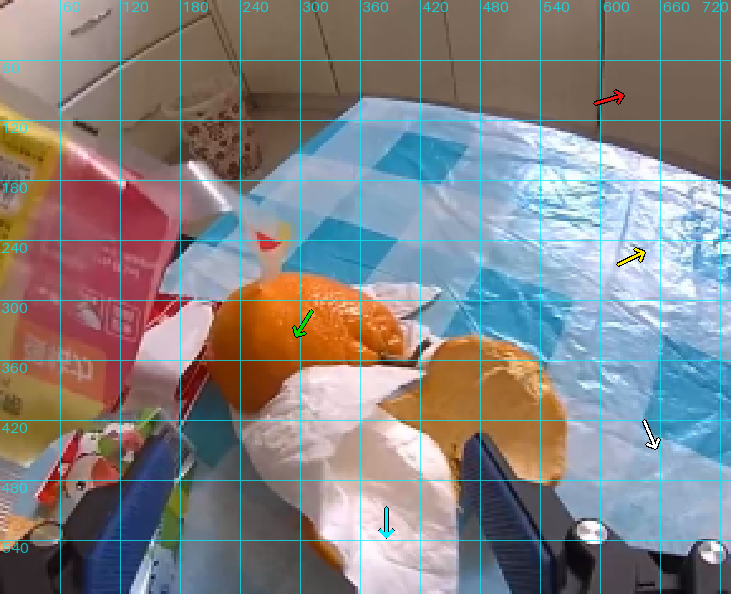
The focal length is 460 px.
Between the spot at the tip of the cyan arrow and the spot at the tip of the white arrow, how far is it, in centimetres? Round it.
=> Around 13 cm.
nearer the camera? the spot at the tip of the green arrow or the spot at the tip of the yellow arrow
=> The spot at the tip of the green arrow.
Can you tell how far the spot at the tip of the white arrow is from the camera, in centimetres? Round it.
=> Around 17 cm.
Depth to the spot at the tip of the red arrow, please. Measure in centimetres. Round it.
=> Around 82 cm.
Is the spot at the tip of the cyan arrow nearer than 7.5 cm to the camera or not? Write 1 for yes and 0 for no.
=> 0
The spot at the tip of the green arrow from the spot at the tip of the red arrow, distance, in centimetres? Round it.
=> Around 99 cm.
